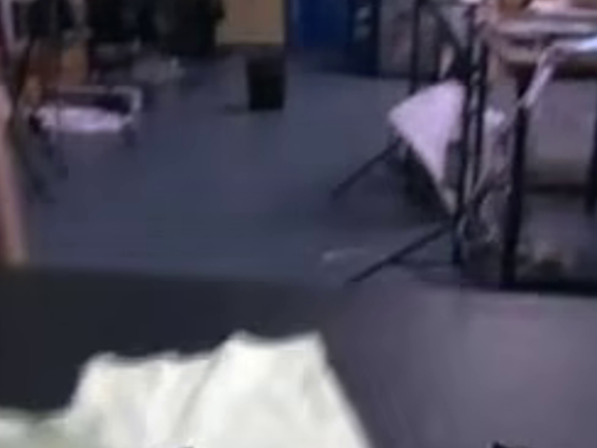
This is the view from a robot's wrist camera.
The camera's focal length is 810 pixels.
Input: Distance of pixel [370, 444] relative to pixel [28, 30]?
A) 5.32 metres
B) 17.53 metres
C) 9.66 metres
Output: A
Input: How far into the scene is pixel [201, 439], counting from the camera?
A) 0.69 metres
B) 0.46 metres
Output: B
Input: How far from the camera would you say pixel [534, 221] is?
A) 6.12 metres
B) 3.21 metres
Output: B
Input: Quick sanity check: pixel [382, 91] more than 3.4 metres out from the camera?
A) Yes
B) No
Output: A
